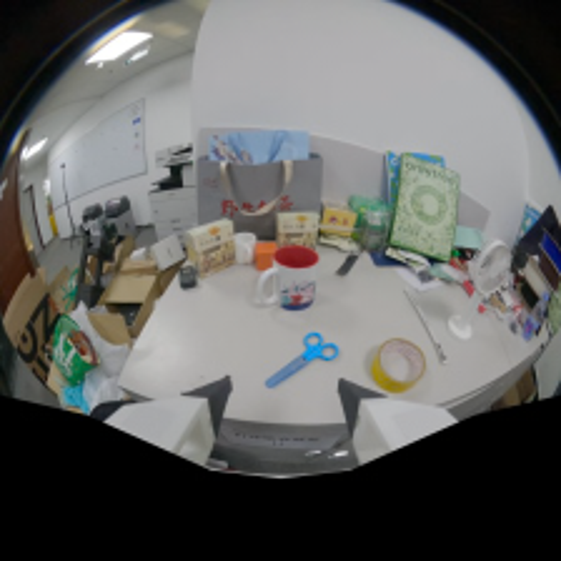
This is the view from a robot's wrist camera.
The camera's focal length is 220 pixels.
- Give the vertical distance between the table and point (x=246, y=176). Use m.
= 0.204
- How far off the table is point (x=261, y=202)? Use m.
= 0.135
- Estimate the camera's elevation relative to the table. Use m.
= 0.285
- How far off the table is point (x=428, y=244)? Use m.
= 0.062
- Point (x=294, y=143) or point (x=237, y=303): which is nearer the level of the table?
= point (x=237, y=303)
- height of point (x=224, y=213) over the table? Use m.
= 0.102
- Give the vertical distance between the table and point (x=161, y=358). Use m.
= 0.000
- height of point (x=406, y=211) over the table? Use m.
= 0.131
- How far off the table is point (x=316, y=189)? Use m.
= 0.160
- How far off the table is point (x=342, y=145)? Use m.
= 0.285
